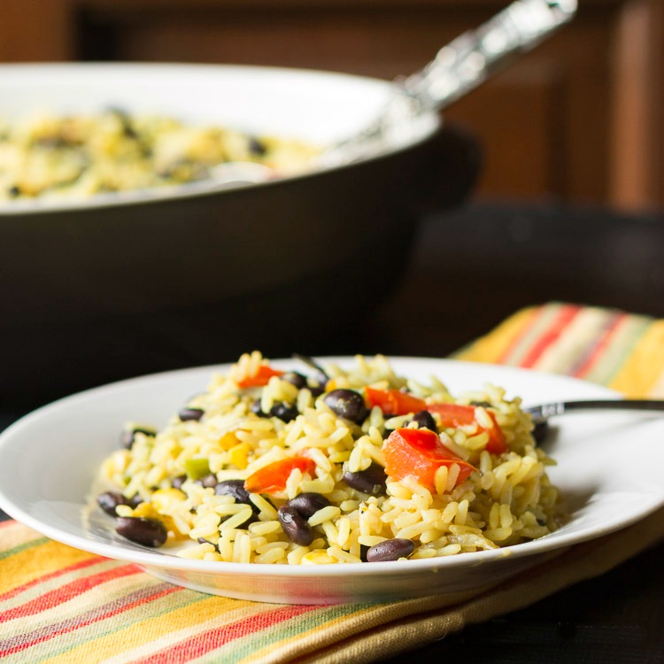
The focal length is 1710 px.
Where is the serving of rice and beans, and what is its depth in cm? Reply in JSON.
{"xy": [330, 468], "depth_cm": 42.7}
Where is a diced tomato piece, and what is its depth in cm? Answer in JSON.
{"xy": [420, 456], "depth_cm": 41.7}
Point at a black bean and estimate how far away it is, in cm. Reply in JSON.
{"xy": [142, 530], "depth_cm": 43.3}
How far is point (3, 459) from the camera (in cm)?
45.4
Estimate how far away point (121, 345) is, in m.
0.557
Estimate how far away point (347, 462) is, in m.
0.428
